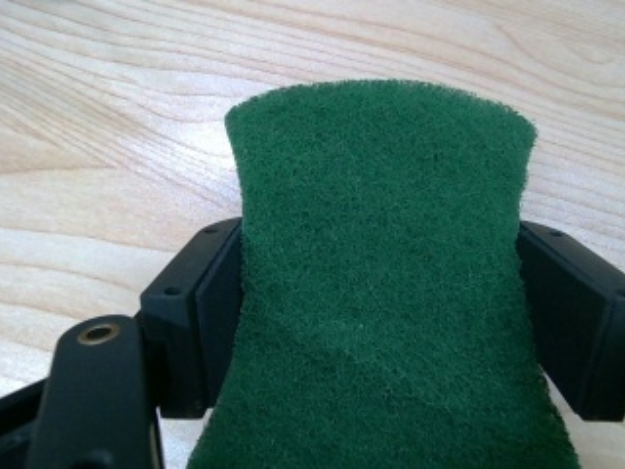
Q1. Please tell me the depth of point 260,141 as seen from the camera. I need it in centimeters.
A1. 9.5 cm

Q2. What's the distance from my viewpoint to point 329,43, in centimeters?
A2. 14.6 cm

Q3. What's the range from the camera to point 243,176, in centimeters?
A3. 9.6 cm

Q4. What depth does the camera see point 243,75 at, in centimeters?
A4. 14.3 cm

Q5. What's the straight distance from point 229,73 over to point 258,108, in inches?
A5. 2.1 in

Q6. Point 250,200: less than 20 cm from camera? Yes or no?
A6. Yes

